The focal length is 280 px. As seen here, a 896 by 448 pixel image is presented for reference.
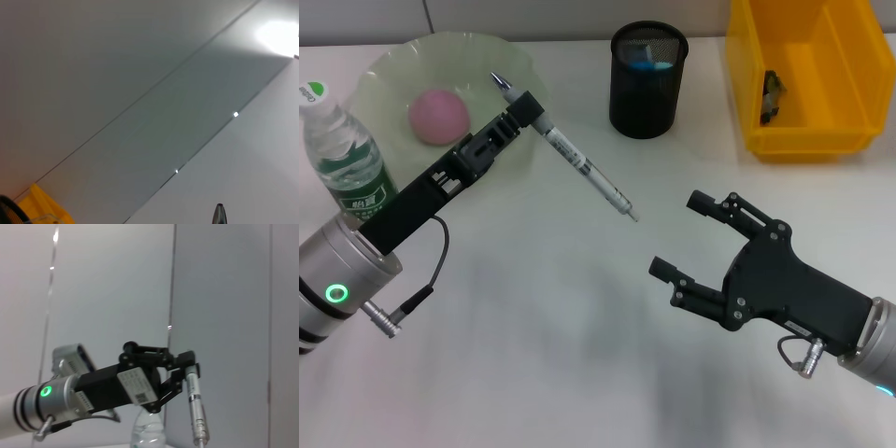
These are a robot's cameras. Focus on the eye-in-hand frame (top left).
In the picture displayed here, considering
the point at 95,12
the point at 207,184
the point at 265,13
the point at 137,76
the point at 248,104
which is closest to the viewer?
the point at 95,12

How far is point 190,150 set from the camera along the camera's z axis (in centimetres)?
91.3

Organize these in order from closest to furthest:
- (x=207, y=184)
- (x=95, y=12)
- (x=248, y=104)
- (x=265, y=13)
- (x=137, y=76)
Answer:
1. (x=95, y=12)
2. (x=137, y=76)
3. (x=265, y=13)
4. (x=207, y=184)
5. (x=248, y=104)

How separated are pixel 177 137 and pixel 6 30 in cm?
54.7

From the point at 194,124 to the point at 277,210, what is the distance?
0.337 m

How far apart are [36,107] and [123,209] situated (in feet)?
1.584

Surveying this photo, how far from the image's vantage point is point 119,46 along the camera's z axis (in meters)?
0.498

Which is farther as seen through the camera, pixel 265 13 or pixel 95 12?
pixel 265 13

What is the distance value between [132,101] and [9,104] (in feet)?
0.816

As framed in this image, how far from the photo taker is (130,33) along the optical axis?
1.641 ft

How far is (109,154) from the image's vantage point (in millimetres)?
638

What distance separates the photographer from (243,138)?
0.959 metres

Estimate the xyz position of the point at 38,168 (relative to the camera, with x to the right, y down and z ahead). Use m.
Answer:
(-0.195, 0.100, 0.518)

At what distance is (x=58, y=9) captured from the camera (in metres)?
0.394

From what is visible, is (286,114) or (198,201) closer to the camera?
(198,201)

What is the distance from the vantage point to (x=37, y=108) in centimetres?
45.2

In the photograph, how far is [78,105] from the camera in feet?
1.654

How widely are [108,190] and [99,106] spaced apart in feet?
0.890

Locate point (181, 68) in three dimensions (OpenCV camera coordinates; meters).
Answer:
(0.079, -0.103, 0.654)

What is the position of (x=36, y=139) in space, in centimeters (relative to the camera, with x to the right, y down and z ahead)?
(-18.4, 4.4, 48.2)

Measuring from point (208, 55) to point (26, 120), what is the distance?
17.85 inches

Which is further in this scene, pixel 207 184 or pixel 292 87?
pixel 292 87

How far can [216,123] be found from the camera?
94.2 centimetres
